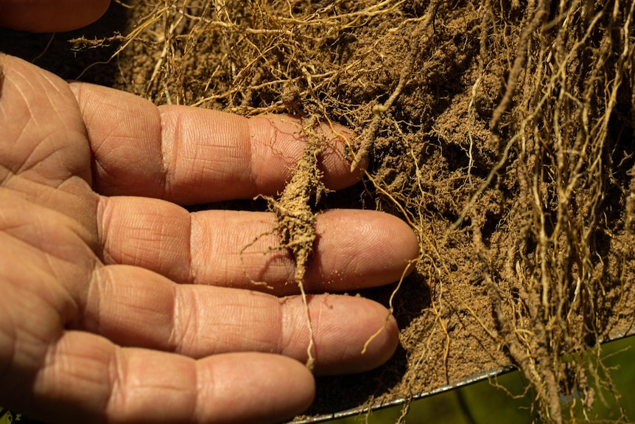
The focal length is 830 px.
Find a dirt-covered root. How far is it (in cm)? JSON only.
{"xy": [300, 214], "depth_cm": 22.4}
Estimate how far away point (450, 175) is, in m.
0.240
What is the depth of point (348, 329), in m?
0.218
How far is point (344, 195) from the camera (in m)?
0.247
